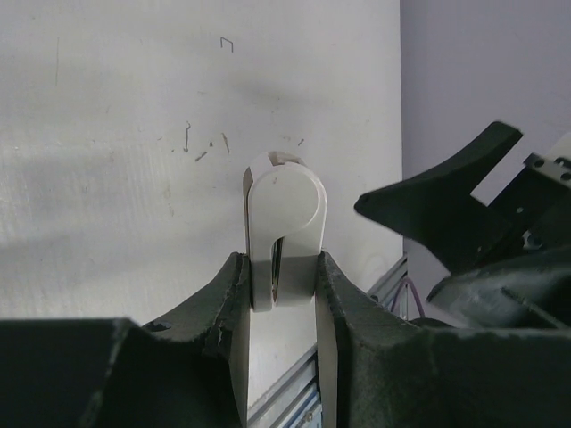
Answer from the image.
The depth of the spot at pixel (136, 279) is 8 in.
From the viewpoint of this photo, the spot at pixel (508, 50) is 23 in away.
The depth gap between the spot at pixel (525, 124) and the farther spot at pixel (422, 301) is 6 in.
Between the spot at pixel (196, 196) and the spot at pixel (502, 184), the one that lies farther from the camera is the spot at pixel (502, 184).
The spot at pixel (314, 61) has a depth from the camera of 15 in.
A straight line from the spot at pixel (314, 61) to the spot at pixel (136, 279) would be 12 in long.
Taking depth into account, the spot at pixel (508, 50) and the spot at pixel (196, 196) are 24 in apart.
